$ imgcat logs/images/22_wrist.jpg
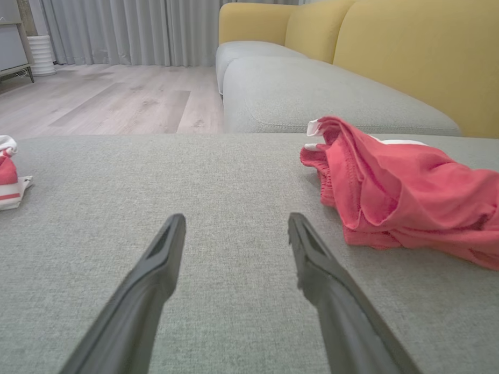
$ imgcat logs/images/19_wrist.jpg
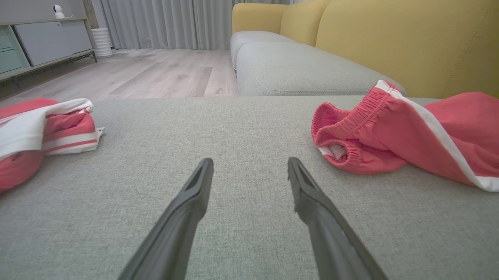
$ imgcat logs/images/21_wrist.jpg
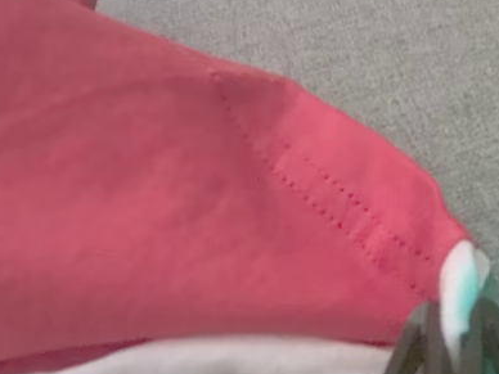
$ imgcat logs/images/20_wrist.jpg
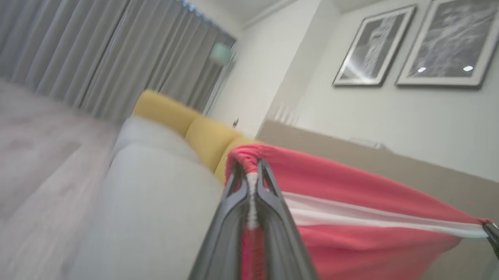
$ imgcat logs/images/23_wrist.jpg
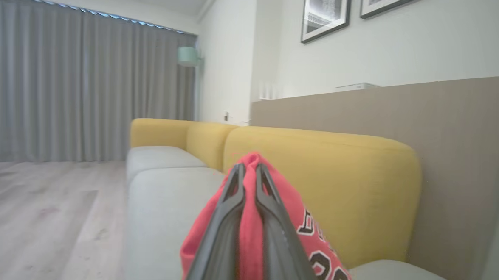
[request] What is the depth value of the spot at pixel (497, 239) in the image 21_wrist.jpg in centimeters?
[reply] Maybe 10.4 centimeters.
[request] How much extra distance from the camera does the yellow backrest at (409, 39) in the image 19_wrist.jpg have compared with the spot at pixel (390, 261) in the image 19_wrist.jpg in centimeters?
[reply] Around 53.6 centimeters, I think.
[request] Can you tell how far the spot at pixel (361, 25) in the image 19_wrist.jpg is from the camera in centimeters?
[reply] About 94.3 centimeters.
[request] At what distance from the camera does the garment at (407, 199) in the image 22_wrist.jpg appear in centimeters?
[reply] About 15.4 centimeters from the camera.
